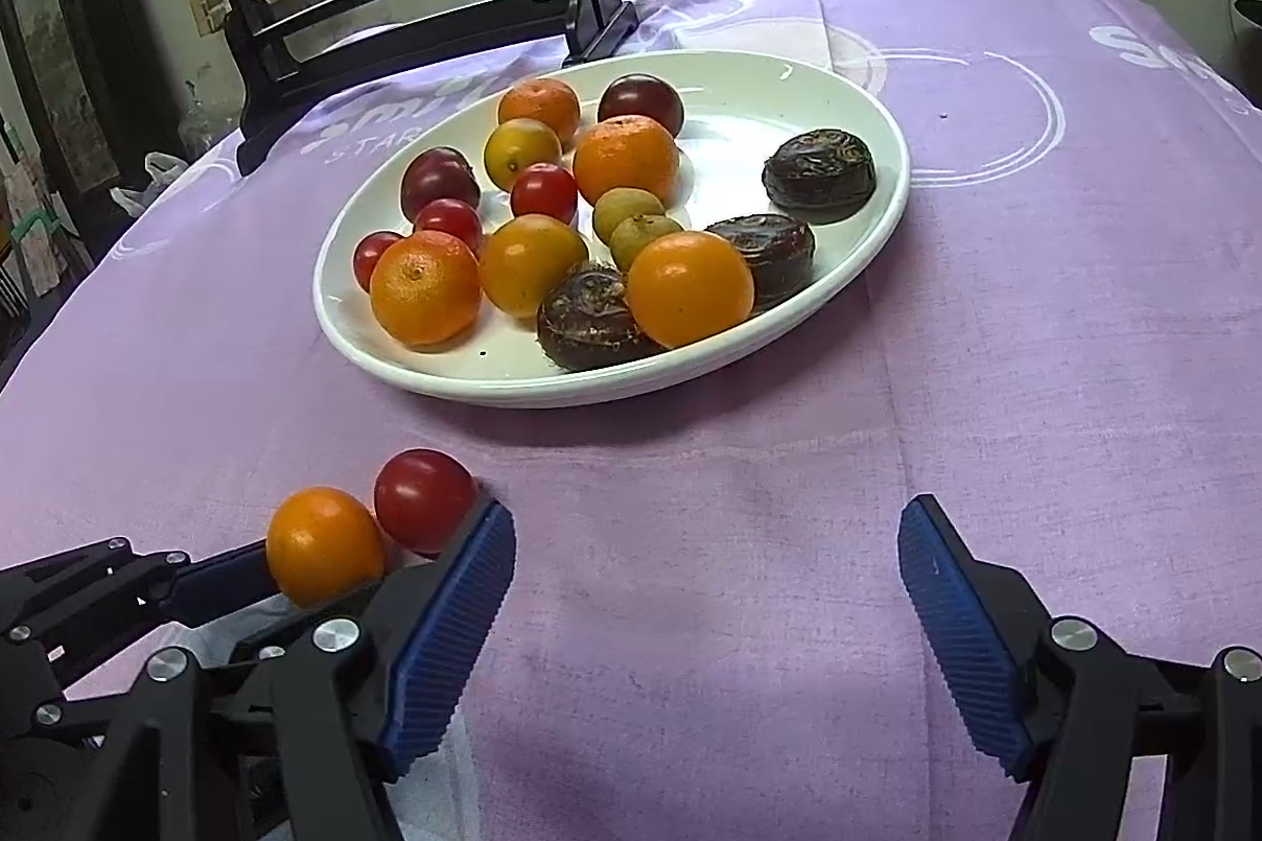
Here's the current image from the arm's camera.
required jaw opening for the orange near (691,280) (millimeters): 35
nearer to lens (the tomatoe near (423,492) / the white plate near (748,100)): tomatoe
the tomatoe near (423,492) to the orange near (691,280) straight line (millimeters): 95
